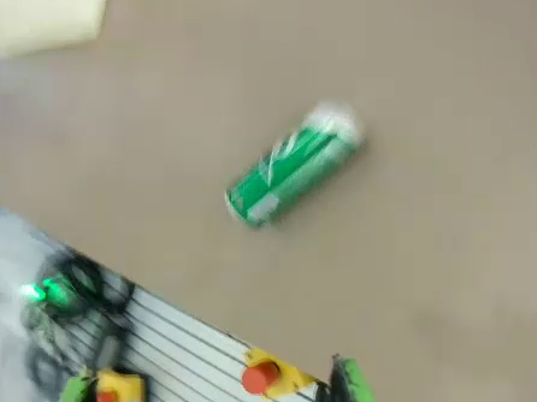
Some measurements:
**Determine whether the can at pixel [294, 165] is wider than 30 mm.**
Yes

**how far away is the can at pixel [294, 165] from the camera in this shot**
Roughly 36.8 cm

